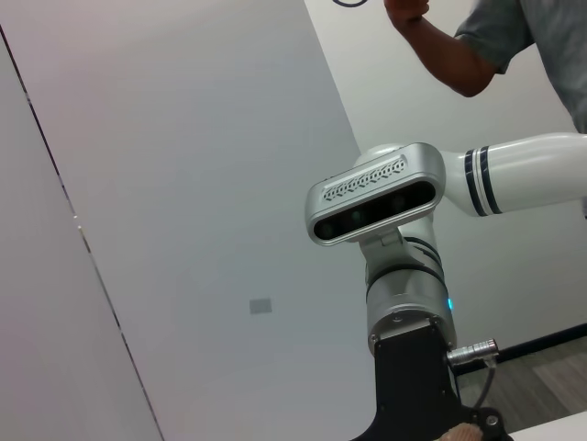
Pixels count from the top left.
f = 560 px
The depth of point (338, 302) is 0.77 meters.
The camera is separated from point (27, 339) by 0.64 meters.
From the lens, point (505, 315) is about 2.73 meters away.
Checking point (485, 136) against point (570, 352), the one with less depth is point (485, 136).
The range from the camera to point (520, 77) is 2.30 meters.
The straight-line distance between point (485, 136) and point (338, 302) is 1.78 meters.
